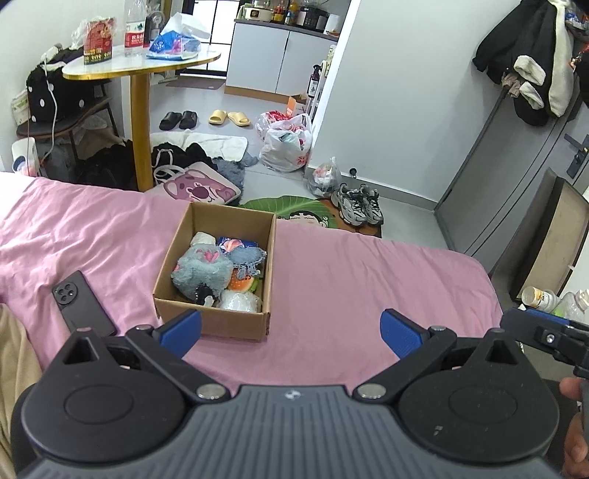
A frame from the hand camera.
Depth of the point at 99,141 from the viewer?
Somewhere near 113.7 centimetres.
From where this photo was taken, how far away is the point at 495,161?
Close to 109.3 centimetres.
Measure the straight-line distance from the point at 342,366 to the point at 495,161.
137.0 centimetres
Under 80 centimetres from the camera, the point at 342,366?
Yes.
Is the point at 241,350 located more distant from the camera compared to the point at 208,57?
No.
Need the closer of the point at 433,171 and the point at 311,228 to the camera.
The point at 311,228 is closer.
